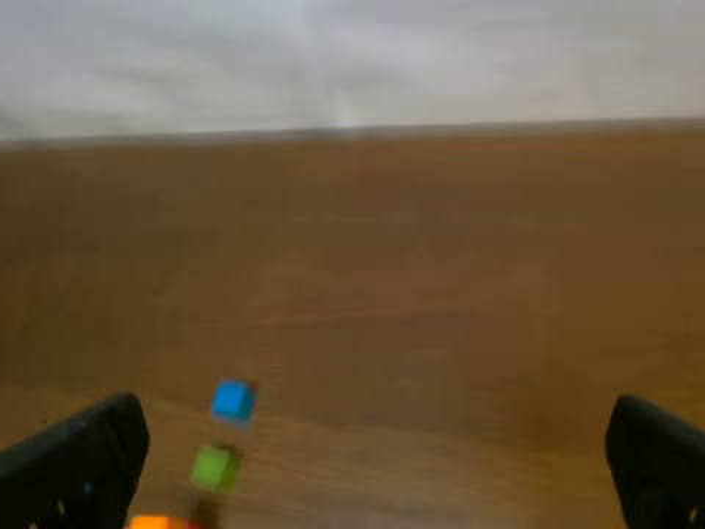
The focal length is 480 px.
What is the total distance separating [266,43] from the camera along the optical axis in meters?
0.561

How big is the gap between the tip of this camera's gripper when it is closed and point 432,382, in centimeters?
35.3

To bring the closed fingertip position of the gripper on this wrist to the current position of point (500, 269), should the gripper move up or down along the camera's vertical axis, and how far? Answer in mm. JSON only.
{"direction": "up", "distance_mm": 26}

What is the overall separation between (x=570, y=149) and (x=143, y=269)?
53.0 cm

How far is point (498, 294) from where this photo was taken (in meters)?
0.471

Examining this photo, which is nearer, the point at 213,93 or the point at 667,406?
the point at 667,406

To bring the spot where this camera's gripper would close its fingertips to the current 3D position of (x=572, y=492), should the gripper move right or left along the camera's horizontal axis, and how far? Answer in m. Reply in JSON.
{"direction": "right", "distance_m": 0.165}

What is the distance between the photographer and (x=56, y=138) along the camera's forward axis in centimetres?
79.0

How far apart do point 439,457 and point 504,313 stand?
0.148m

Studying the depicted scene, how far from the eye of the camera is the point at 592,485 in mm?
360

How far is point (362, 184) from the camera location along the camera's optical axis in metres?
0.595

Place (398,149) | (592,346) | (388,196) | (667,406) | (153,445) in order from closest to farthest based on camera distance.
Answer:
(667,406) → (592,346) → (153,445) → (388,196) → (398,149)

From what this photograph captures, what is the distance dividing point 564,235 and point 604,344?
124 mm

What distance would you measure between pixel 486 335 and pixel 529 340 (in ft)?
0.127

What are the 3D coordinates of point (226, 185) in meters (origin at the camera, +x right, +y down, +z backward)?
(-0.165, -0.104, -0.646)

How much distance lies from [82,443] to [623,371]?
0.430m

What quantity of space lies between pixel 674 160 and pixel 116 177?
0.721m

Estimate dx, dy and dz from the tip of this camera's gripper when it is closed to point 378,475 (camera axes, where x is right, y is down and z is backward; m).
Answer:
(0.017, 0.145, -0.301)

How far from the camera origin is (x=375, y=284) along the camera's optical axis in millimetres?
509

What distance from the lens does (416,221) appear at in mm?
544

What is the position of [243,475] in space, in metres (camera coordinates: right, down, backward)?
(-0.096, 0.186, -0.425)

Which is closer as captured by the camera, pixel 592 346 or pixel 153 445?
pixel 592 346

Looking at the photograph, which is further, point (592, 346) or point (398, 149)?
point (398, 149)

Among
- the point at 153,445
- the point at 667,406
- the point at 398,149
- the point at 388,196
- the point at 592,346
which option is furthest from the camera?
the point at 398,149

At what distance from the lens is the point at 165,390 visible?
0.494 metres

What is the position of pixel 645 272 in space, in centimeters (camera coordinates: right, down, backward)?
(28.2, 0.8, -44.8)

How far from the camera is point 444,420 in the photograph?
1.359 feet
